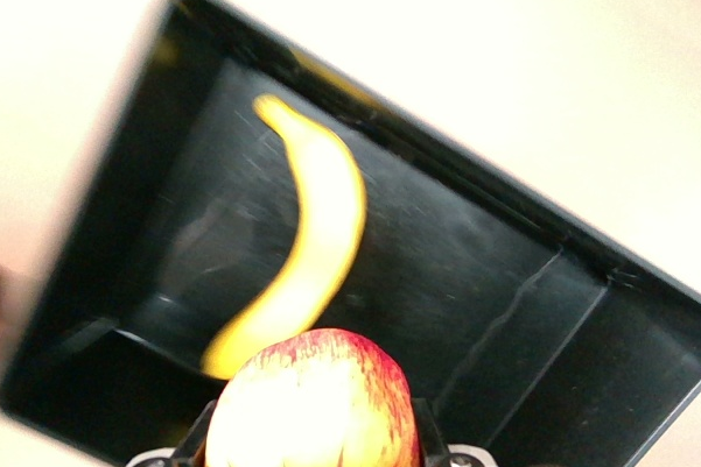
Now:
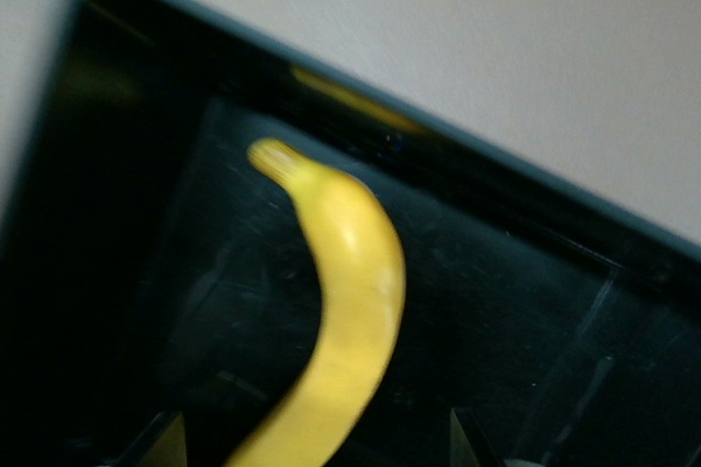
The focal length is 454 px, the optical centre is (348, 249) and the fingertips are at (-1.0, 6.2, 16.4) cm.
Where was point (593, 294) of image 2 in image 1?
[497, 233]
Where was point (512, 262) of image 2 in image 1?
[442, 205]
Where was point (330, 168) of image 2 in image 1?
[317, 124]
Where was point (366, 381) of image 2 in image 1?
[331, 276]
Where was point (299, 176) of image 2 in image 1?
[292, 126]
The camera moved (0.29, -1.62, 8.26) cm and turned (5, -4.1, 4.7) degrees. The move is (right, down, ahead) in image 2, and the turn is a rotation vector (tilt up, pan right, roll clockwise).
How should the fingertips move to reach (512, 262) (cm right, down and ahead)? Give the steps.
In image 1: (442, 205)
Lens distortion: small
Corrected for the turn = (442, 205) rotated by (-5, 4.1, -4.7) degrees = (473, 235)
Shift in x = 473 - 512 = -39 px
Pixels from centre = 473 - 348 = 125 px
Depth = (focal length * move right - pixels from centre * move ahead) / shift = (454 * 0.29 - 125 * 8.26) / (-39) = (131.66 - 1032.5) / (-39) = -900.84 / (-39) = 23.1 cm
Right of the camera = (x - centre x) * depth / focal length = (512 - 348) * 23.1 / 454 = 8.3 cm
Down from the camera = (y - centre y) * depth / focal length = (262 - 249) * 23.1 / 454 = 0.7 cm
Offset = (right, down, depth) - fingertips = (8.3, 0.7, 23.1) - (-1.0, 6.2, 16.4) = (9.3, -5.5, 6.7) cm
Would closing now pinch that exact spot? no
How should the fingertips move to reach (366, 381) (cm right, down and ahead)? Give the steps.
In image 1: (331, 276)
Lens distortion: small
Corrected for the turn = (331, 276) rotated by (-5, 4.1, -4.7) degrees = (367, 316)
Shift in y = 316 - 381 = -65 px
Pixels from centre = 316 - 249 = 67 px
Depth = (focal length * move down - pixels from centre * move ahead) / shift = (454 * (-1.62) - 67 * 8.26) / (-65) = (-735.48 - 553.42) / (-65) = -1288.9 / (-65) = 19.8 cm
Right of the camera = (x - centre x) * depth / focal length = (366 - 348) * 19.8 / 454 = 0.8 cm
Down from the camera = (y - centre y) * depth / focal length = (381 - 249) * 19.8 / 454 = 5.8 cm
Offset = (right, down, depth) - fingertips = (0.8, 5.8, 19.8) - (-1.0, 6.2, 16.4) = (1.8, -0.4, 3.4) cm
Would closing now pinch that exact spot? no
